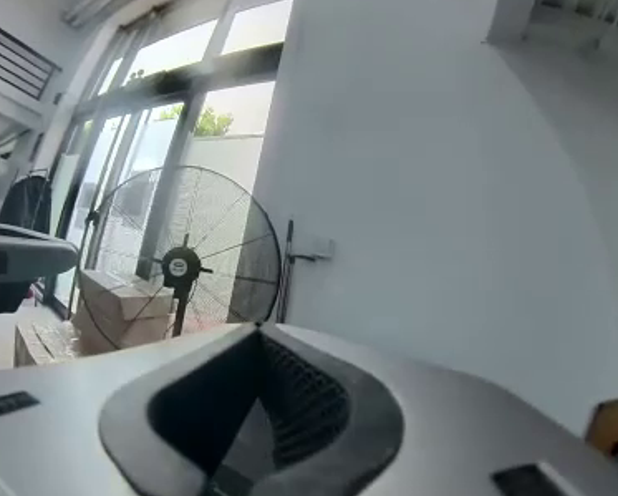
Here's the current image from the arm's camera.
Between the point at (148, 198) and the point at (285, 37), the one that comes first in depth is the point at (285, 37).
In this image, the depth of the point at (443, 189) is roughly 97 centimeters.
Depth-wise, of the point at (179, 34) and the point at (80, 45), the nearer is the point at (179, 34).
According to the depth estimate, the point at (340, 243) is 105 centimeters from the camera.
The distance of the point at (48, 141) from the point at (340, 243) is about 419 centimeters.
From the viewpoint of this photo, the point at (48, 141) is 218 centimeters away.
